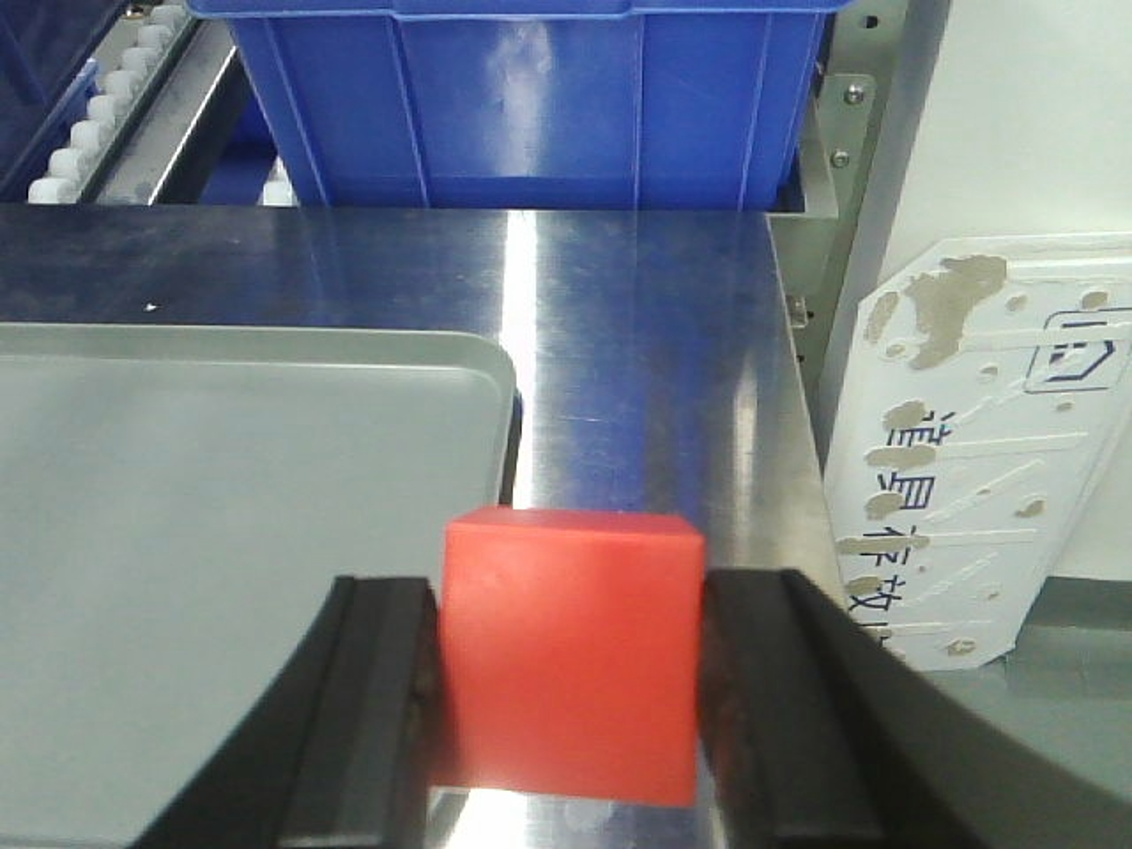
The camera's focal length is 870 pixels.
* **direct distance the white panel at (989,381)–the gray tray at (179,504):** 30.8 inches.
